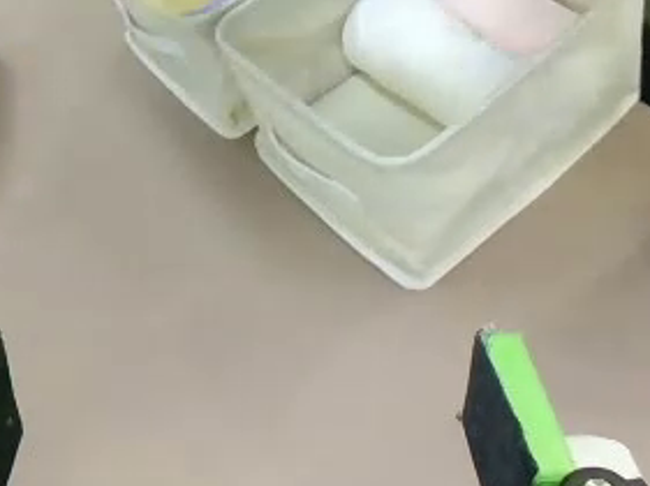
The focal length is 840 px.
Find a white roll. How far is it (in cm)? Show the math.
Position in the image: (399, 38)
Edge pixels: (397, 93), (450, 15)
Apparent size = sqrt((450 - 397)**2 + (93 - 15)**2) = 94 px
Physical size ~ 8.0 cm
Distance = focal length * physical size / apparent size = 840 * 8.0 / 94 = 71.5 cm
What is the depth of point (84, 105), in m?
0.847
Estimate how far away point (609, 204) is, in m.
0.604
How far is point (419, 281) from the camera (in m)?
0.597
